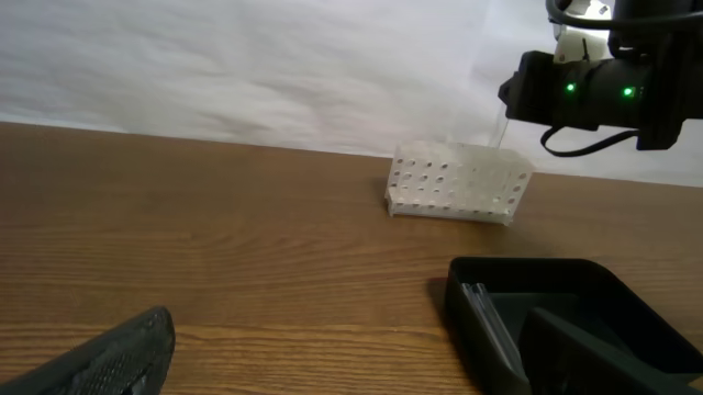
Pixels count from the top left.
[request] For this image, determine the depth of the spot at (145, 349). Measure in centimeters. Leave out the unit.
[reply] 8.6
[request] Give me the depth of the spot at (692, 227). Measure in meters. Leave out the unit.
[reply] 0.602
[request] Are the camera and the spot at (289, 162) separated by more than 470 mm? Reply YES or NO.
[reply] YES.
